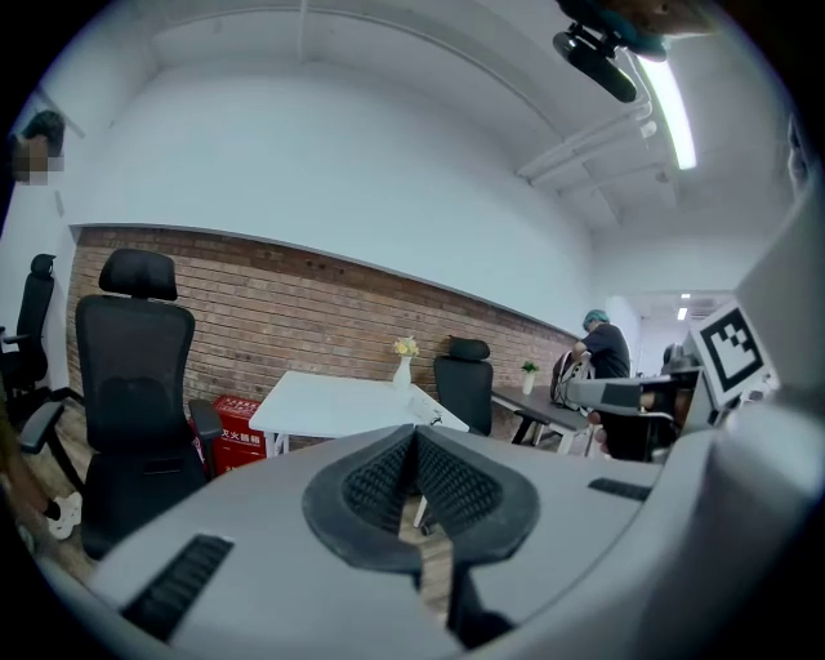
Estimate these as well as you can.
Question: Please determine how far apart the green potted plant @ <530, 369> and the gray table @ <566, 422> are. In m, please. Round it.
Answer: Estimated: 0.57 metres.

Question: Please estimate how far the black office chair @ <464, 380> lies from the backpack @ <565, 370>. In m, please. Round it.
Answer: It's about 0.88 metres.

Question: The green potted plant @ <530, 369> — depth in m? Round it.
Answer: Looks like 1.46 metres.

